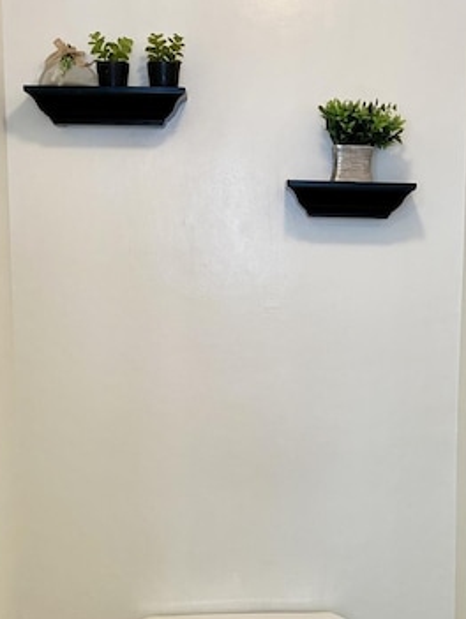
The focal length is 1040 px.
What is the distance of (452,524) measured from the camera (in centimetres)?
234

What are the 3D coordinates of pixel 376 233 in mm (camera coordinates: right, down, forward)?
(318, -164, 2321)

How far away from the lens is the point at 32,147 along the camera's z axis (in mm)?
2306

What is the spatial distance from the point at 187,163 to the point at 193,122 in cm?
9

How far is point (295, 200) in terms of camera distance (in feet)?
7.59

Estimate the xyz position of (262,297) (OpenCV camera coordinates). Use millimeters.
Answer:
(65, -24, 2321)

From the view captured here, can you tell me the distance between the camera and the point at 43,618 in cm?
232

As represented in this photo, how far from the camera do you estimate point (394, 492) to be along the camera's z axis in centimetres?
234

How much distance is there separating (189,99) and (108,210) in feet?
0.97

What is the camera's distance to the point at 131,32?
2.31 metres

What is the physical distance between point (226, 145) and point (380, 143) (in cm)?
33

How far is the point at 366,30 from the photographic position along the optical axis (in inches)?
91.3

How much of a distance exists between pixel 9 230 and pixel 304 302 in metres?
0.65

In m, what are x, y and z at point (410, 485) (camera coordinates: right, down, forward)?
(0.40, 0.40, 2.34)

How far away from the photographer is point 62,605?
7.59ft

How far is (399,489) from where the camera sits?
234cm

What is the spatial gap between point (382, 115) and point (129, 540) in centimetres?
107

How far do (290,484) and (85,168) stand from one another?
82 cm
